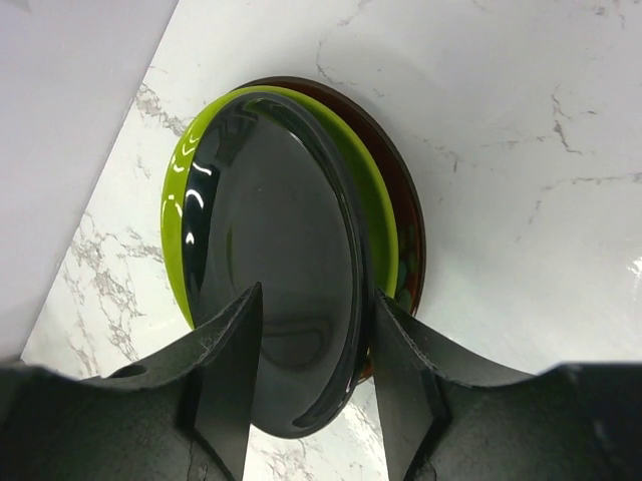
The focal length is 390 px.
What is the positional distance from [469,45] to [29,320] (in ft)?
1.61

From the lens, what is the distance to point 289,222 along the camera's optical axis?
0.17 metres

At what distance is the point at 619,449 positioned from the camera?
3.0 centimetres

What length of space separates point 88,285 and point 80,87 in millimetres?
181

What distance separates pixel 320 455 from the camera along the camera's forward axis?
225 millimetres

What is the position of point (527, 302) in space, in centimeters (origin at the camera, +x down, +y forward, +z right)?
(2.4, 15.5, 8.3)

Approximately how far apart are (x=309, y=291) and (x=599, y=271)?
0.11 meters

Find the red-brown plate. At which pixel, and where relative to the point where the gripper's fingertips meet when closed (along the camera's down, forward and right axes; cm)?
(406, 200), offset (-3.7, 0.6, 3.6)

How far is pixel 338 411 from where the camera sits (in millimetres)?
148

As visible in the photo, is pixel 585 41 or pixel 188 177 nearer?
pixel 585 41

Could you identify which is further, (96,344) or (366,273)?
(96,344)

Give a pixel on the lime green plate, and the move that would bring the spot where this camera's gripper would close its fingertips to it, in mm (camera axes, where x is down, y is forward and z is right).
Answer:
(376,221), offset (-28, 2, 24)

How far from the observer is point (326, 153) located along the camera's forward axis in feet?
0.46

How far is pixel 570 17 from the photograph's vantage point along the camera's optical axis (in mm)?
134

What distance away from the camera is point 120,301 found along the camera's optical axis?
323mm

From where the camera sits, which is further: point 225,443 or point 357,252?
point 357,252

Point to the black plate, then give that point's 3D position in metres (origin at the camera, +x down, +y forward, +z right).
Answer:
(272, 221), at (-0.009, 0.175, -0.021)

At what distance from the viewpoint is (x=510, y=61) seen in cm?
14.6

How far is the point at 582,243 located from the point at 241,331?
125mm

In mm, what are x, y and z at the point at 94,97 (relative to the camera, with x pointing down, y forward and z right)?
(-95, 257, -149)
